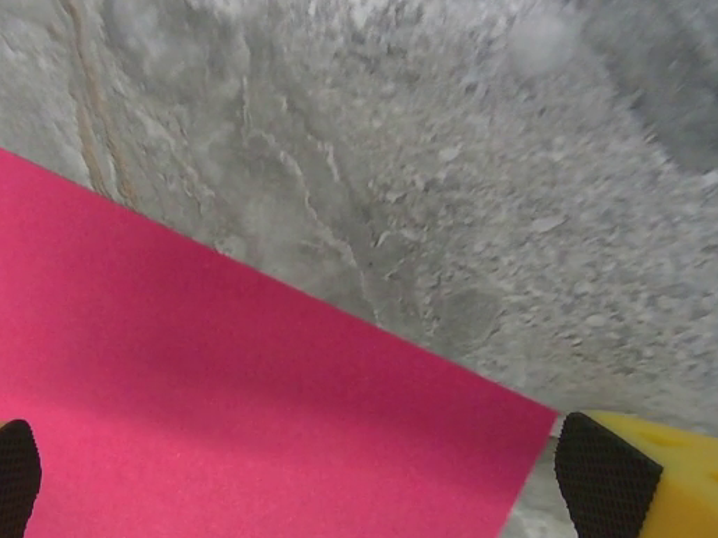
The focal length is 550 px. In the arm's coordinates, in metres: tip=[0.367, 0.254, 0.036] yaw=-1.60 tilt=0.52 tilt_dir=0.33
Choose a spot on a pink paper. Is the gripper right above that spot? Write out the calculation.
Pink paper: pixel (226, 424)
Where the gripper would land: (316, 411)
Gap right in the image ≈ -0.020 m
Gap up in the image ≈ -0.004 m
Image right, in the arm's axes = (cos(yaw), sin(yaw)) = (cos(-1.60), sin(-1.60)) = (-0.029, -1.000)
Image up, in the arm's axes = (-sin(yaw), cos(yaw)) = (1.000, -0.029)
Move = gap right × image right + gap up × image up = -0.020 × (-0.029, -1.000) + (-0.004) × (1.000, -0.029) = (-0.003, 0.020) m
Goal = tip + move = (0.367, 0.254) + (-0.003, 0.020) = (0.364, 0.274) m
Length of the move = √((-0.003)² + 0.020²) = 0.02022 m
Lined up (within 0.02 m)? 0.02022 ≥ 0.02, so no
